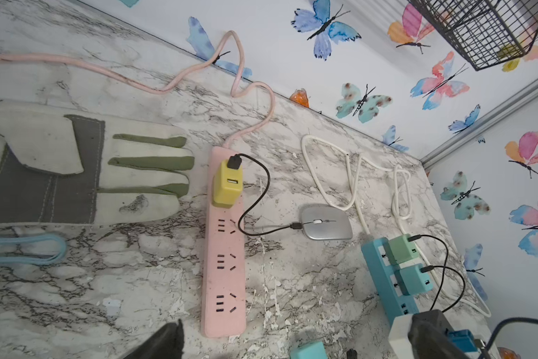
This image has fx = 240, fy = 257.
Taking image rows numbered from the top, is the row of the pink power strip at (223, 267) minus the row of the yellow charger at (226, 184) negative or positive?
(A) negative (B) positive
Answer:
(B) positive
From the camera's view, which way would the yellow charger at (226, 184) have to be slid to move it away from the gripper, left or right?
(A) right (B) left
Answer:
(B) left
